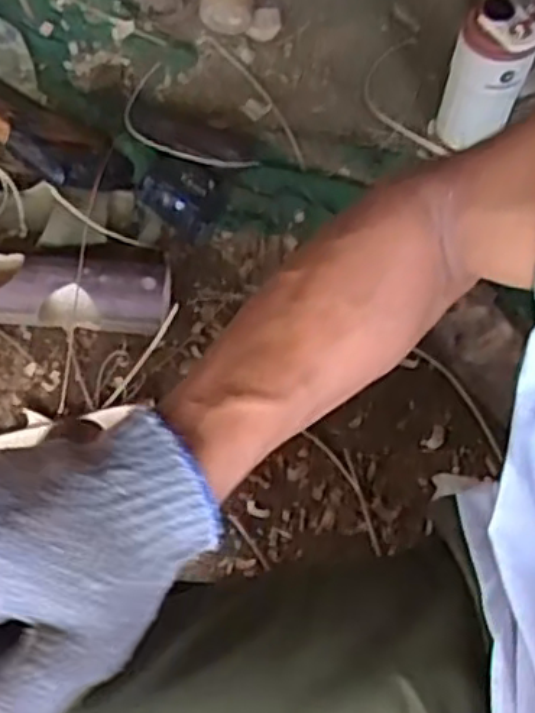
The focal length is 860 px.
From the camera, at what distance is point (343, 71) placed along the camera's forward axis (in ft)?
3.56

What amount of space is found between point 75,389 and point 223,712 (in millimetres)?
491

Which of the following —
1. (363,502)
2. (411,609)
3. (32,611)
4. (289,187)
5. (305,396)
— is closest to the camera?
(32,611)

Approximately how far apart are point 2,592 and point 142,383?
0.54 m

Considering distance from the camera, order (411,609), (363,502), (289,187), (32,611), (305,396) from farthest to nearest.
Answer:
(289,187) → (363,502) → (411,609) → (305,396) → (32,611)

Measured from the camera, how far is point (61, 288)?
813 mm

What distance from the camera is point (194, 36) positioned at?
1056 millimetres

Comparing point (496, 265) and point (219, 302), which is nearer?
point (496, 265)

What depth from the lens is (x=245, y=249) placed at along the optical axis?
92.5 cm

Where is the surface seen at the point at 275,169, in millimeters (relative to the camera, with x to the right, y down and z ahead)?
(7, -201, 959)

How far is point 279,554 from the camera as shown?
798 mm

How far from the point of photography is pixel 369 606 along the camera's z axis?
0.47 m

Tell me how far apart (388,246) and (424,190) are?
34mm

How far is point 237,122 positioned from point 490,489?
61.5cm

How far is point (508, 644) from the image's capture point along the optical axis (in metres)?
0.47

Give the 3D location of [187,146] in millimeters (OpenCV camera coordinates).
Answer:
(-87, -224, 944)

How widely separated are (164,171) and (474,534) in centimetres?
55.3

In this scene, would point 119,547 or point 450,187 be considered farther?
point 450,187

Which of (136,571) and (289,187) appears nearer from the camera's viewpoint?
(136,571)

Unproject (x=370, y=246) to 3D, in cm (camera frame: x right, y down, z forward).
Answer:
(4.9, -5.2, 42.2)

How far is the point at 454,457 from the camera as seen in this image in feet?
2.83

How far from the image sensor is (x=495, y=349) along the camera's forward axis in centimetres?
83.6

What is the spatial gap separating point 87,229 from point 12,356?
0.15 m
